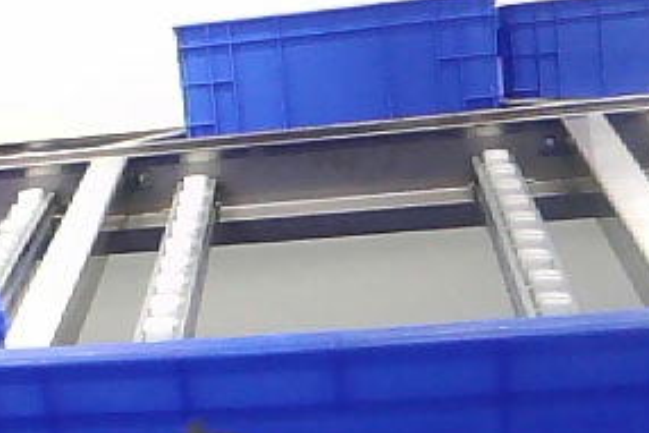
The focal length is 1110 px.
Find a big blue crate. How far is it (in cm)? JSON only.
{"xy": [391, 60], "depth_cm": 151.6}
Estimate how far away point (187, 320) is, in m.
0.90
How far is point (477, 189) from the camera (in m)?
1.12
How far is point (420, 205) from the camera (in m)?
1.15
